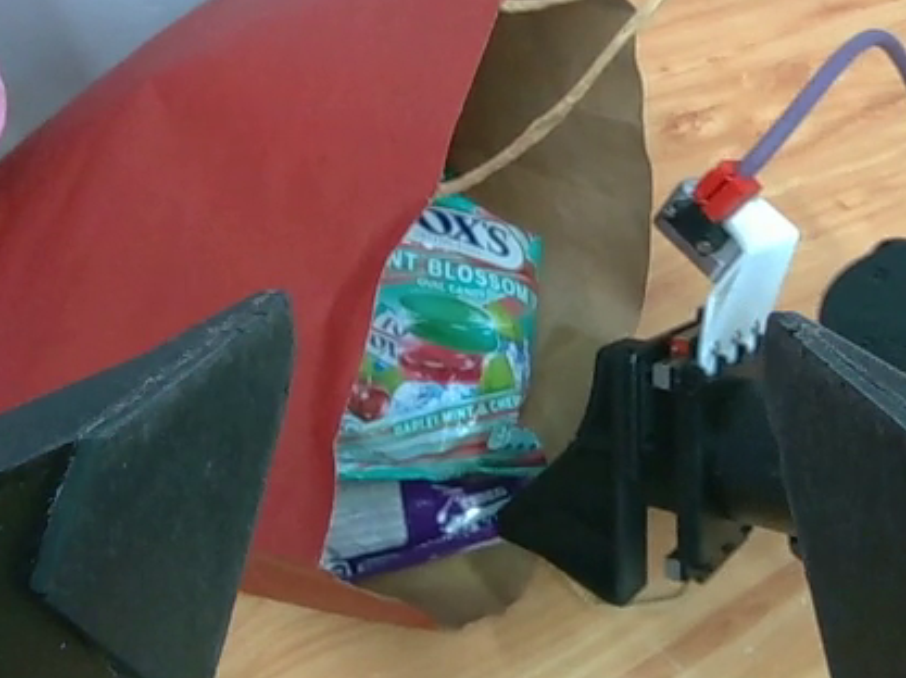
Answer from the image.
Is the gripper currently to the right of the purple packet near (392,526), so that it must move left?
Yes.
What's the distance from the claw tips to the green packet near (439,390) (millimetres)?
The green packet near (439,390) is 244 millimetres away.
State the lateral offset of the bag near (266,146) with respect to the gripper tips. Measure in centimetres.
Should be 9.5 centimetres to the left.
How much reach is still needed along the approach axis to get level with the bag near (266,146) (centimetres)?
Something like 12.8 centimetres.
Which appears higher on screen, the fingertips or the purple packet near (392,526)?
In the shot, the fingertips appear higher than the purple packet near (392,526).
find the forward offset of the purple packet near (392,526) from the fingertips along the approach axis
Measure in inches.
2.1 inches forward.
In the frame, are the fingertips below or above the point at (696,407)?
In the frame, the fingertips are above the point at (696,407).
